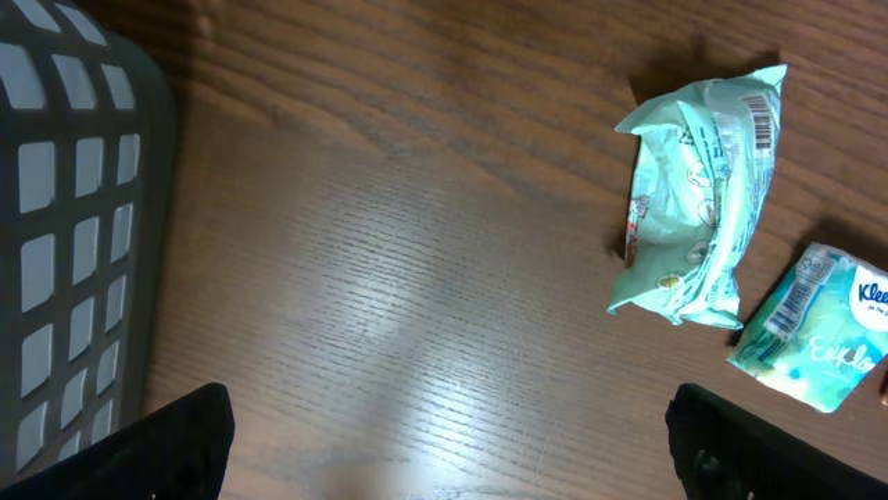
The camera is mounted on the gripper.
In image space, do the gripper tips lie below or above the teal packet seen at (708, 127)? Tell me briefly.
In the photo, the gripper tips are below the teal packet seen at (708, 127).
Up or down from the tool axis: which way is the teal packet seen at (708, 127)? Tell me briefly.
It's up.
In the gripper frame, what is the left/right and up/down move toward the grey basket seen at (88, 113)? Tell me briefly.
You'd move 128 millimeters left and 46 millimeters up.
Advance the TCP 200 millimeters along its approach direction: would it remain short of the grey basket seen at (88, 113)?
no
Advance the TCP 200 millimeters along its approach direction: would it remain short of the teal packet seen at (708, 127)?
no
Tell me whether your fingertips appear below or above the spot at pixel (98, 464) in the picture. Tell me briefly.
In the picture, the fingertips are above the spot at pixel (98, 464).
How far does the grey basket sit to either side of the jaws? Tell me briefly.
Looks like 128 millimeters left.
